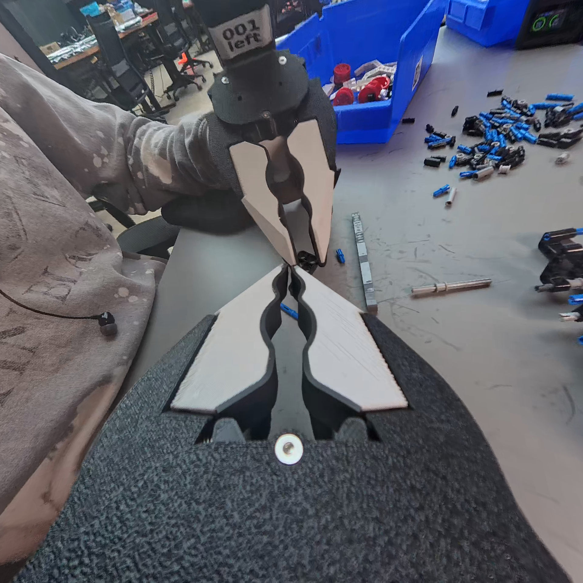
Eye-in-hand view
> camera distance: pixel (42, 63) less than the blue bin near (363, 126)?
No
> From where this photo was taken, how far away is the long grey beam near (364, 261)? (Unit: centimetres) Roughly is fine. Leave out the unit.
22
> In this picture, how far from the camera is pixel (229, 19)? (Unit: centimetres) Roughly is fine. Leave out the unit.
15
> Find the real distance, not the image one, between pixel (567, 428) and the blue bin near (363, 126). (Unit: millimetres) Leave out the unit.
344
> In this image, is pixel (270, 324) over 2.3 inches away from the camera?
Yes
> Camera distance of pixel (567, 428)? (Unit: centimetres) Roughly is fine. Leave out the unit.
13
